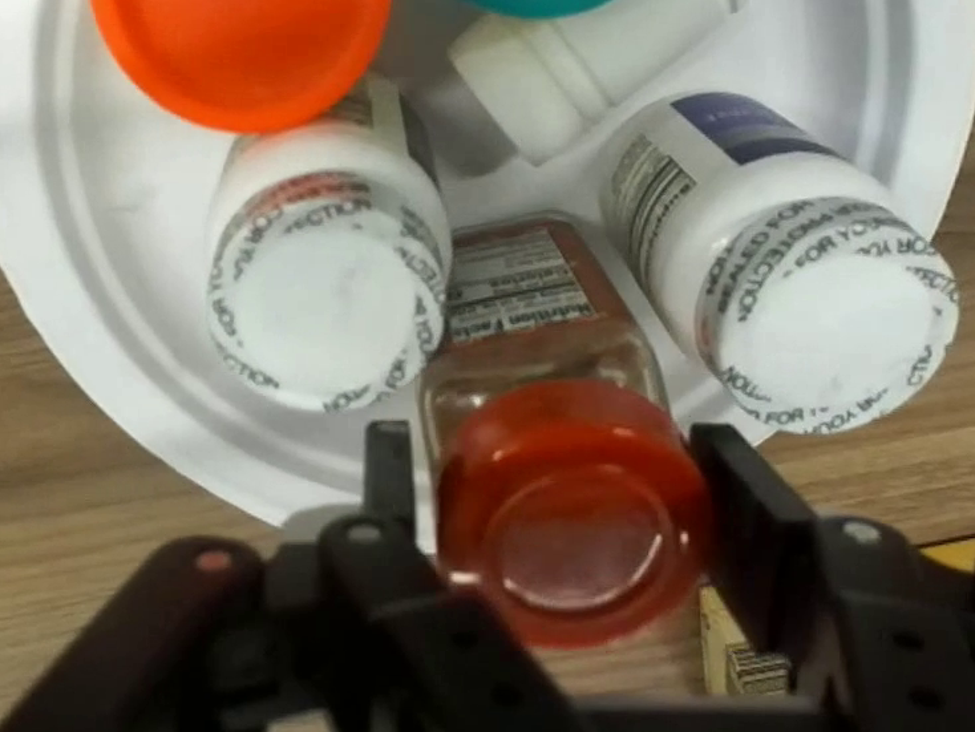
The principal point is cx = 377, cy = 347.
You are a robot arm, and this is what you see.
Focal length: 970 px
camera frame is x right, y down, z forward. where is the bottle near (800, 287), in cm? (6.9, -1.0, 15.8)
